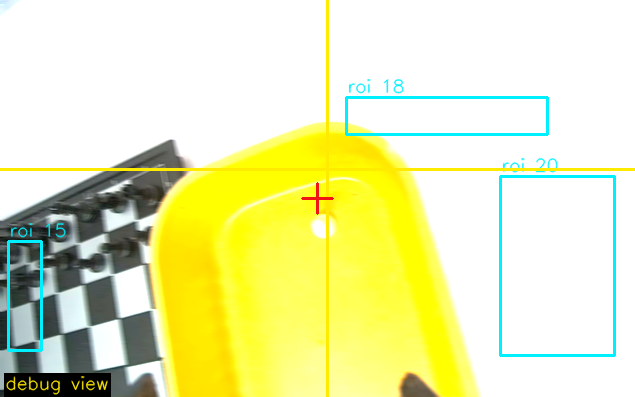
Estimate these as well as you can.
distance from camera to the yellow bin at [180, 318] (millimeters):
189
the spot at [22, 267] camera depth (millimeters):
269
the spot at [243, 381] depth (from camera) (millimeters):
221
